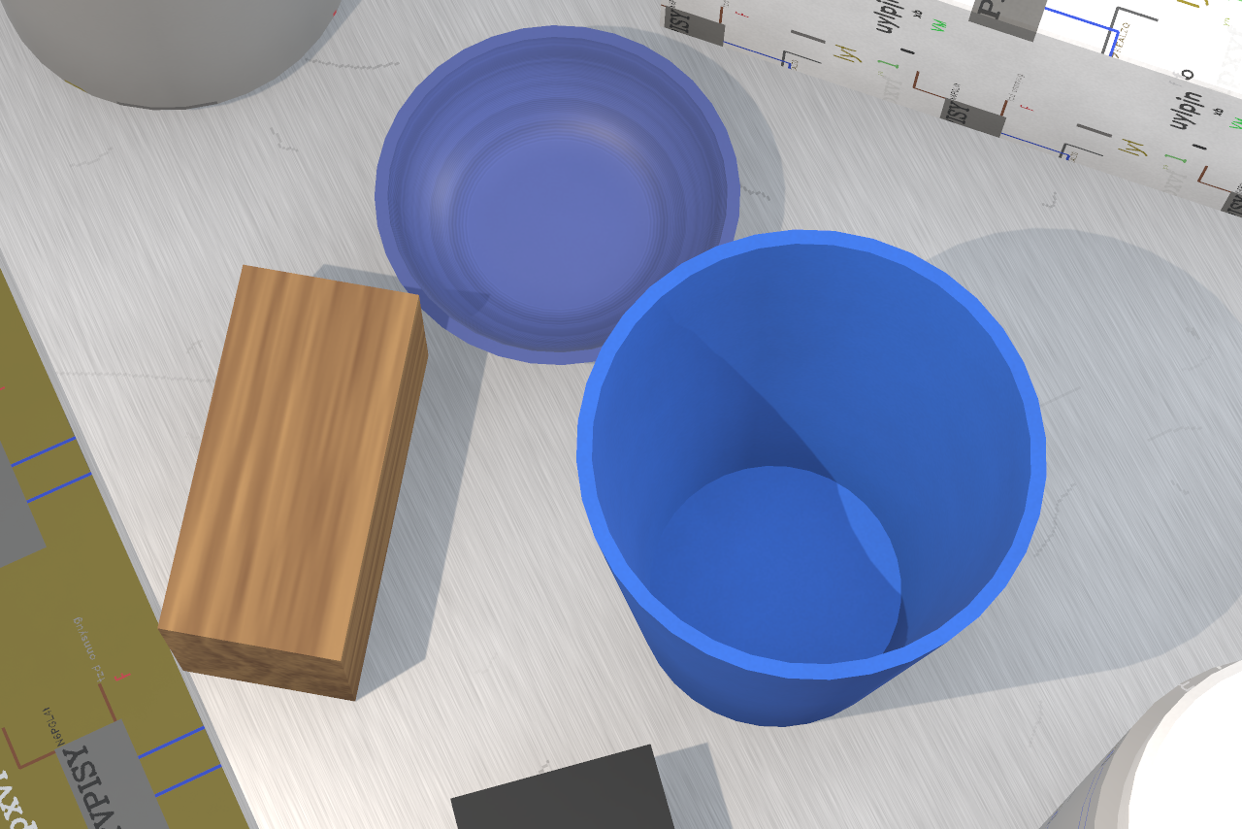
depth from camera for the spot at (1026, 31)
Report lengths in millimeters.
628 millimeters
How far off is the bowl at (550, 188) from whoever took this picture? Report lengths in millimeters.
673 millimeters
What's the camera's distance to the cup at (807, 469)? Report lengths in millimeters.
652 millimeters
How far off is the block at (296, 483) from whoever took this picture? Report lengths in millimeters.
612 millimeters
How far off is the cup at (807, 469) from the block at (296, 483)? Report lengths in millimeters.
120 millimeters
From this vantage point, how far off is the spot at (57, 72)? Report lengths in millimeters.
676 millimeters
